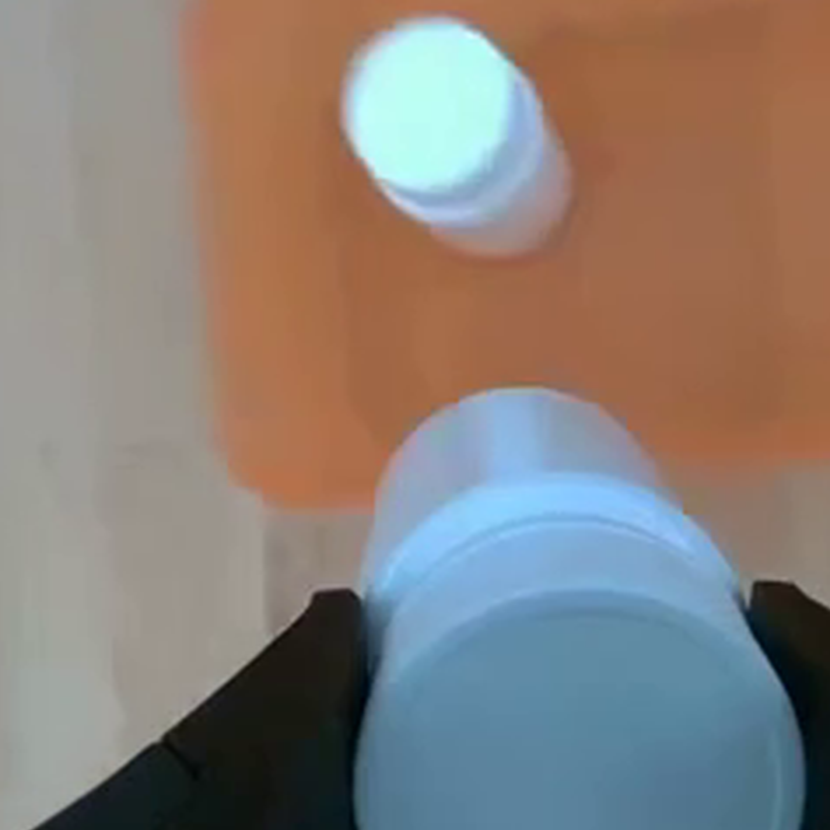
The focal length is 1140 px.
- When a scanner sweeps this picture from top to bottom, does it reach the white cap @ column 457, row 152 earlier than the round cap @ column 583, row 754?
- yes
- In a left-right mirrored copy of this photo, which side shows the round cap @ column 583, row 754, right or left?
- left
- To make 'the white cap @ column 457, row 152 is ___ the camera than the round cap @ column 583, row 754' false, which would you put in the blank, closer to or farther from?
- closer to
